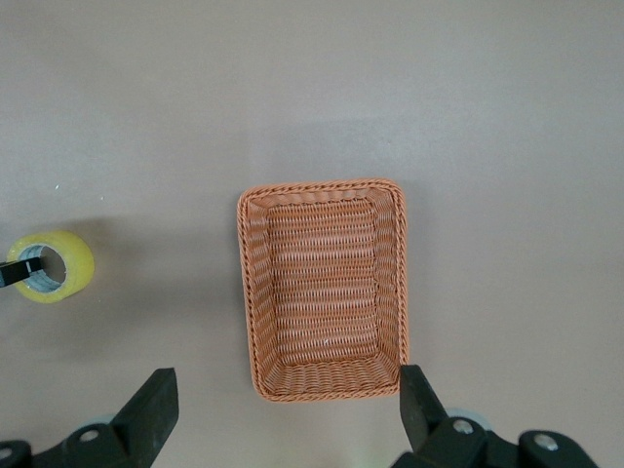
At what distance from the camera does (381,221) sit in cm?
58.4

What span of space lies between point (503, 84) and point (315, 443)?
666 mm

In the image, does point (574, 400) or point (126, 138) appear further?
point (574, 400)

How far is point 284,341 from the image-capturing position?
637 mm

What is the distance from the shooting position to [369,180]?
0.53m

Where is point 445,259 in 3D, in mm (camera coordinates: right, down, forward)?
(212, 39, 611)

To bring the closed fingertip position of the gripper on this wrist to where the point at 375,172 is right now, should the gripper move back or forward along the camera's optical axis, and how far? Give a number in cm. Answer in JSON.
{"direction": "forward", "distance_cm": 42.6}

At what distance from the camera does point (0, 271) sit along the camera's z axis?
513 millimetres

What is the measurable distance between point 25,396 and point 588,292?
38.34 inches

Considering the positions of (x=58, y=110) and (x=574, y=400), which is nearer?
(x=58, y=110)

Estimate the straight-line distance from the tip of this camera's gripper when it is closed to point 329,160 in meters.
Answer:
0.46

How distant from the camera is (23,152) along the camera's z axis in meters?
0.59

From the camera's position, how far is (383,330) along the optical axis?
0.62 metres

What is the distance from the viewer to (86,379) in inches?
25.48

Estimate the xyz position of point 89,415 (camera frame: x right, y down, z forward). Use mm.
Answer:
(-397, 318, 658)

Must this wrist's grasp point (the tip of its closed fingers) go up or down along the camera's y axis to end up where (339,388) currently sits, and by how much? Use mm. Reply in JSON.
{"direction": "down", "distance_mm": 183}

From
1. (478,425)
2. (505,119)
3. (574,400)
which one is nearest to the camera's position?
(478,425)

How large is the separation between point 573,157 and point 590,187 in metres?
0.06

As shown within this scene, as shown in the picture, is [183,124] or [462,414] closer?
[183,124]

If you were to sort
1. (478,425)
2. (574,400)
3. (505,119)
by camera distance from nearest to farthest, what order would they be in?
(478,425), (505,119), (574,400)

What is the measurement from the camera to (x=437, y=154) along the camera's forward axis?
0.58 meters

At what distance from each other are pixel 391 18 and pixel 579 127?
334 millimetres

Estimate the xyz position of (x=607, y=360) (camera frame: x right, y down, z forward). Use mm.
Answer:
(498, 212, 635)

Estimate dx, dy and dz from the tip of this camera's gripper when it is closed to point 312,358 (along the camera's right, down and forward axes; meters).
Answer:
(0.007, 0.149, 0.478)

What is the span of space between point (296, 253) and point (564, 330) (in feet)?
1.53

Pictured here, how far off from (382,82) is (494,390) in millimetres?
546

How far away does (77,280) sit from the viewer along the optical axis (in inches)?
23.12
